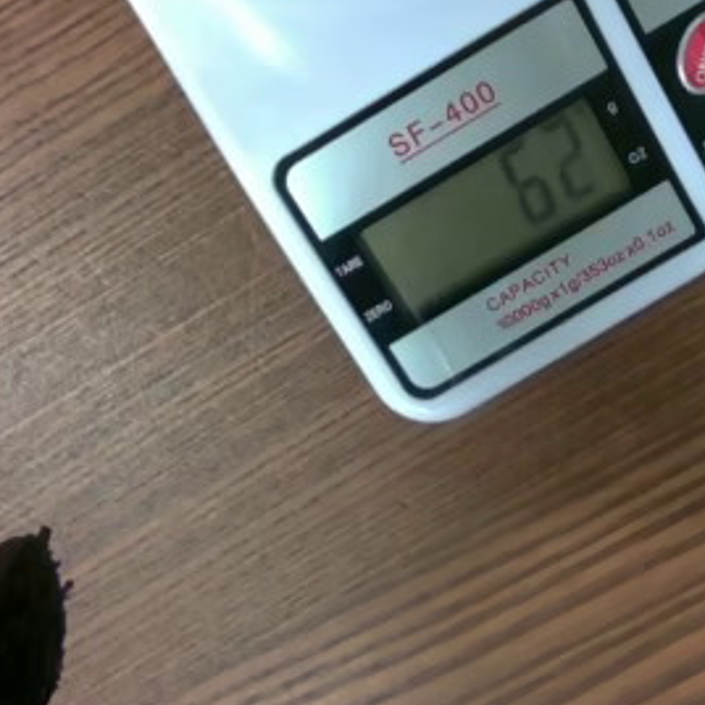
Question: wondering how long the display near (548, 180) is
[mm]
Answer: 50 mm

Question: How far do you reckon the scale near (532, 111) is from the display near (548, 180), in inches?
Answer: 0.5 in

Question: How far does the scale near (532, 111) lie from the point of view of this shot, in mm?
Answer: 162 mm

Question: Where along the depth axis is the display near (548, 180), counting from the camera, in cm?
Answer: 16.5 cm

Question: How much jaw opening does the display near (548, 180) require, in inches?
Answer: 0.8 in

